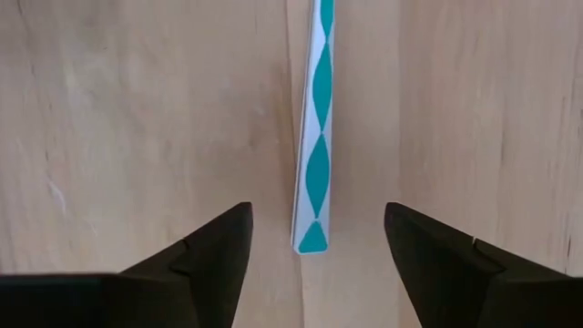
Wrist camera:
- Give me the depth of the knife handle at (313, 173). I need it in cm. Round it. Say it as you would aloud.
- twelve centimetres
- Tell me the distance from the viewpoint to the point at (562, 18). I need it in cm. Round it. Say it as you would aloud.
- thirteen centimetres
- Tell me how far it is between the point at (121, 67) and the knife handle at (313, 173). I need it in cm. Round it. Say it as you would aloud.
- nine centimetres
